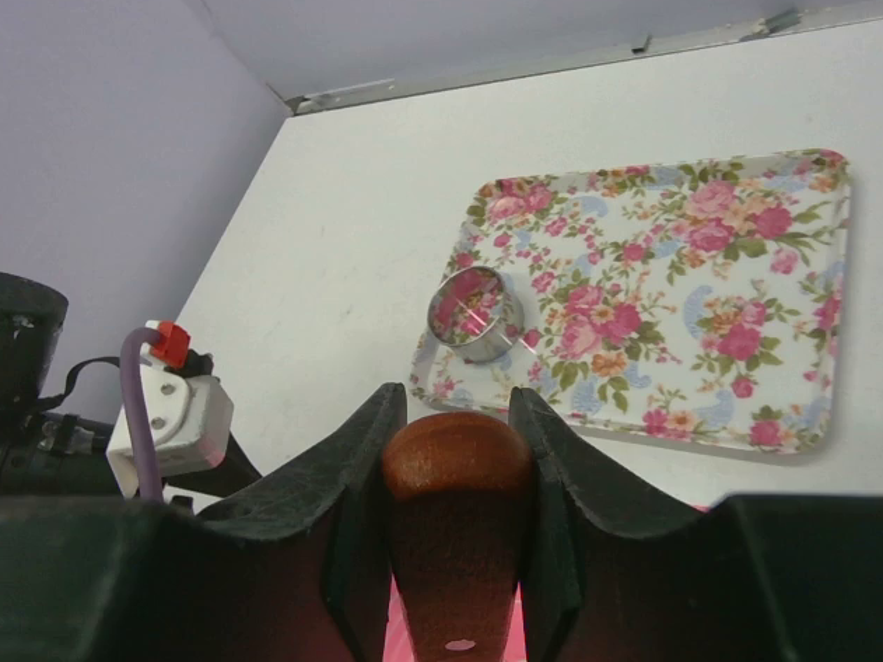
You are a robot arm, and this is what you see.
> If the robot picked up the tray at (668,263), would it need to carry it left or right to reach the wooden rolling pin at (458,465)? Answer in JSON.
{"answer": "left"}
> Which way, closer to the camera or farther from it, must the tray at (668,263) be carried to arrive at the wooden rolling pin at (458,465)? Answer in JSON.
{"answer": "closer"}
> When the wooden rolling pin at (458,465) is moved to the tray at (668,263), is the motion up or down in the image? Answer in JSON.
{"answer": "up"}
